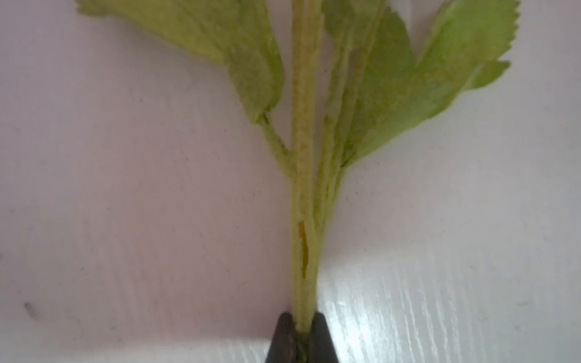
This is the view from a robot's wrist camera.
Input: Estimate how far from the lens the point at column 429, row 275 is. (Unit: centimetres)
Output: 9.7 centimetres
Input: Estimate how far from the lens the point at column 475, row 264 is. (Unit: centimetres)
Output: 9.7 centimetres
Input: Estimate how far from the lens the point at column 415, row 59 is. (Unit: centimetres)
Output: 7.9 centimetres
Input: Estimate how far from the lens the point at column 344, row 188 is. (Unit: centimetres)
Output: 9.0 centimetres
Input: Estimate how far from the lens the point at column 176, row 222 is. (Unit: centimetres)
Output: 8.8 centimetres
